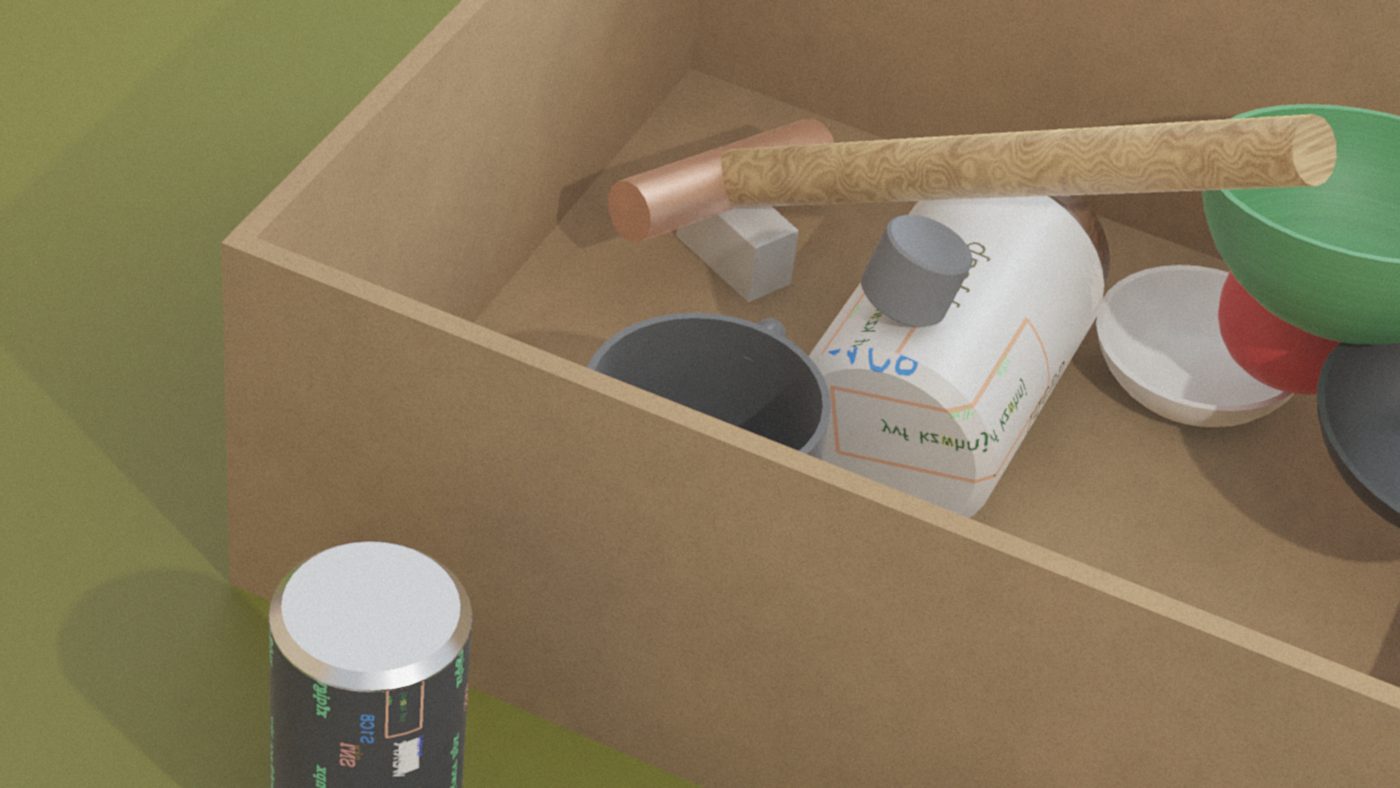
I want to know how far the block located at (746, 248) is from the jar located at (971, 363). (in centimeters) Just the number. 16.0
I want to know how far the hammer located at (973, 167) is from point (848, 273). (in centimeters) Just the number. 16.6
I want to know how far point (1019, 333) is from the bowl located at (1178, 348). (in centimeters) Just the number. 14.1
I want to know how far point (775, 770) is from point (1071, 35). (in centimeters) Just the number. 39.9
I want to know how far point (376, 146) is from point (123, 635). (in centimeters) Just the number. 20.7
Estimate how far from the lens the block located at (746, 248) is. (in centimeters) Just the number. 125.9
